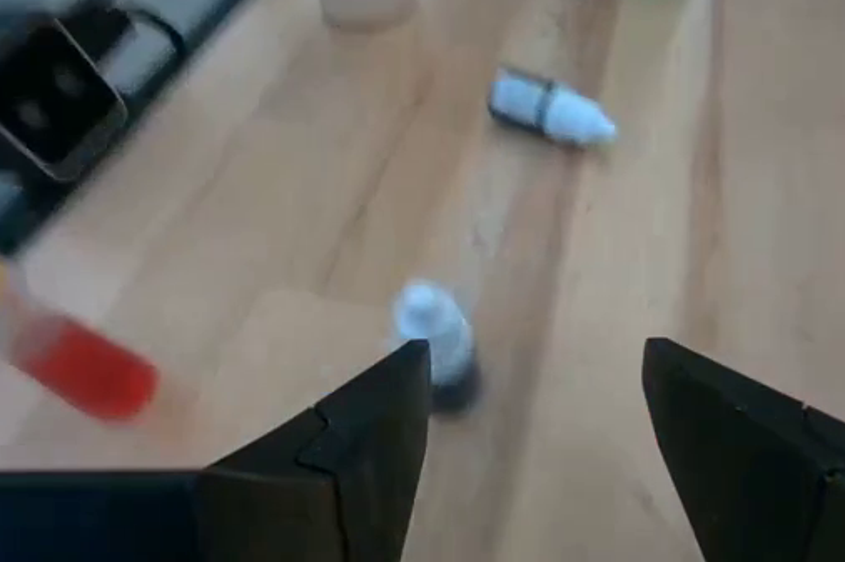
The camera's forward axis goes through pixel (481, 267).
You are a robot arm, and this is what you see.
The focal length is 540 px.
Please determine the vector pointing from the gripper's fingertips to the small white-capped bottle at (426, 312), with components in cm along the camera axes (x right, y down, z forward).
(-2.3, -0.9, 0.9)
